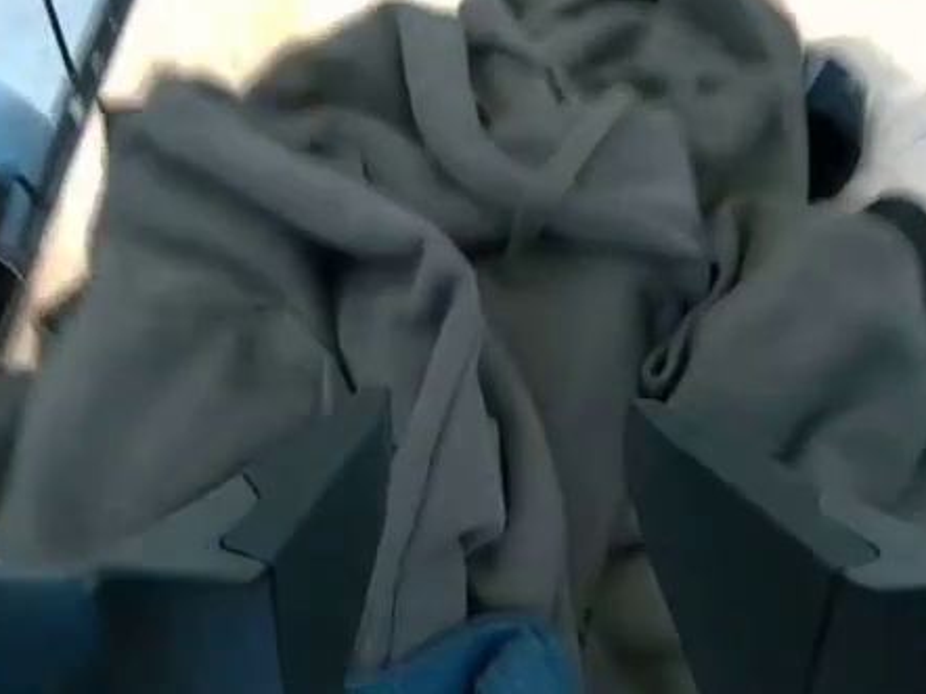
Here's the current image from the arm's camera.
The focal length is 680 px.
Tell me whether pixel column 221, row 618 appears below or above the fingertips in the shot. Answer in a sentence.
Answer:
Pixel column 221, row 618 appears below the fingertips in the shot.
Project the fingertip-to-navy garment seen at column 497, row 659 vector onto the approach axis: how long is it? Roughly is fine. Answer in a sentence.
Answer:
Projected onto the approach axis, the distance from the fingertips to the navy garment seen at column 497, row 659 comes to 5 cm.
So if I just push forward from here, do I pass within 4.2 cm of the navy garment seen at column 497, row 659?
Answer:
Nope.
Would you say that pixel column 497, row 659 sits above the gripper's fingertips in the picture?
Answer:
Nope.
